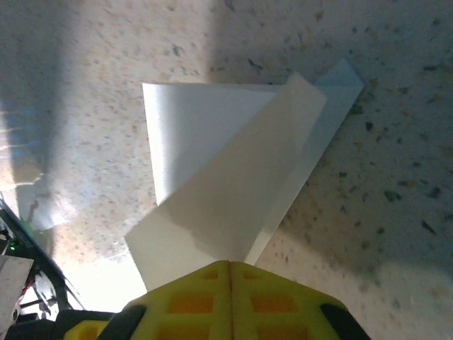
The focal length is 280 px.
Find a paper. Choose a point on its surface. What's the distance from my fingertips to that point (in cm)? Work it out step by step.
Where the fingertips would meet: at (231, 275), depth ≈ 9.3 cm
Paper: at (236, 149), depth ≈ 10.0 cm
Forward = object depth - fingertip depth = 10.0 - 9.3 = 0.7 cm
Right of the fingertips ≈ 0.2 cm
Down from the fingertips ≈ -4.3 cm
Total distance = sqrt(forward^2 + right^2 + down^2) = sqrt(0.7^2 + 0.2^2 + (-4.3)^2) = 4.4 cm
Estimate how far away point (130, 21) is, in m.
0.13
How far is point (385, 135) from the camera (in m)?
0.08
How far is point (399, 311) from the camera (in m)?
0.09
